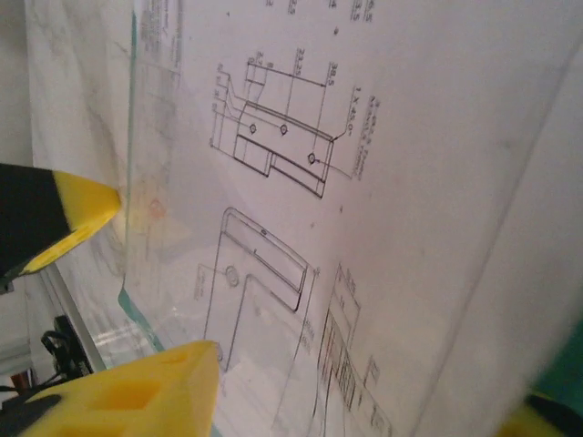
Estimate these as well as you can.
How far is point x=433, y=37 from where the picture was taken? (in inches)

Maybe 3.0 inches.

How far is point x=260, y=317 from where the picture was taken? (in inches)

Maybe 5.3 inches.

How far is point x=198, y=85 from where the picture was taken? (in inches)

Maybe 5.7 inches.

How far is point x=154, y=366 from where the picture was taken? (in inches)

Maybe 3.0 inches.

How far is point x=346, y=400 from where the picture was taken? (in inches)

Maybe 4.3 inches.

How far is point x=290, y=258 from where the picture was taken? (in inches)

Maybe 4.7 inches.

